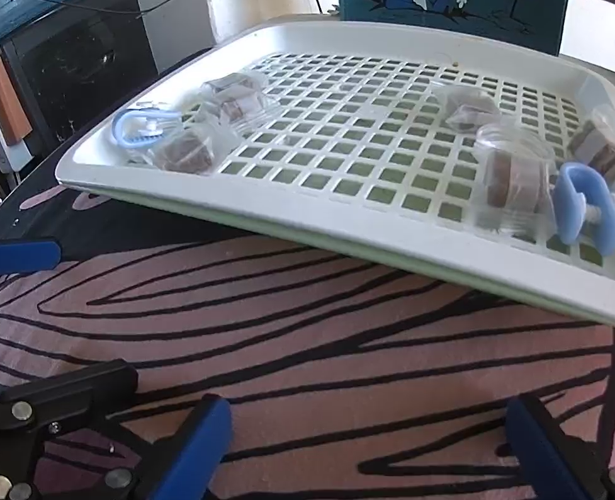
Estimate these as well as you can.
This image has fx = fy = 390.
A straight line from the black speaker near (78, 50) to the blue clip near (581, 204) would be 51.1 centimetres long.
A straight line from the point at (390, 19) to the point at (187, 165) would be 34.4 centimetres long.
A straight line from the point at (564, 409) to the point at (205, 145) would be 19.0 centimetres long.
